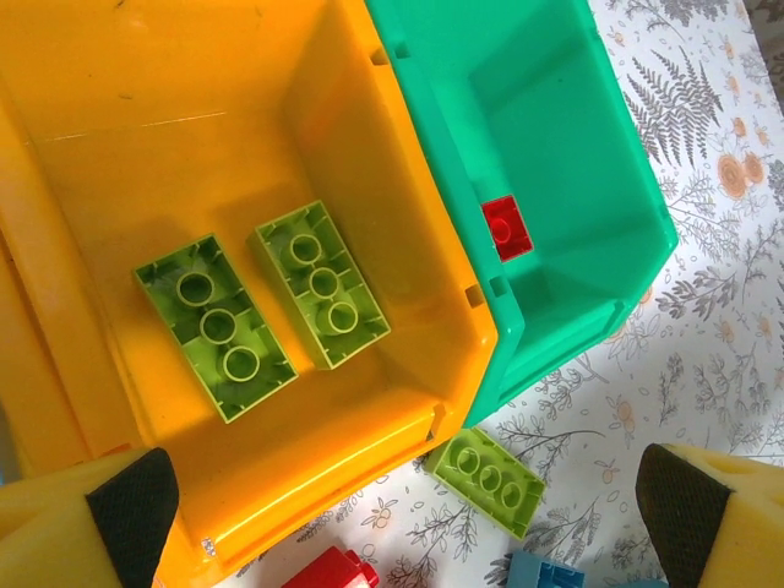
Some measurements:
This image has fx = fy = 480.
From the camera's angle, does the red lego at (502, 213) head right if it's pushed at the green lego at (194, 288)?
A. yes
B. no
Answer: B. no
If the red lego at (502, 213) is nudged a bit to the right in the camera view, does the horizontal gap between it and the square lime green brick at (300, 250) shrink?
A. no
B. yes
Answer: A. no
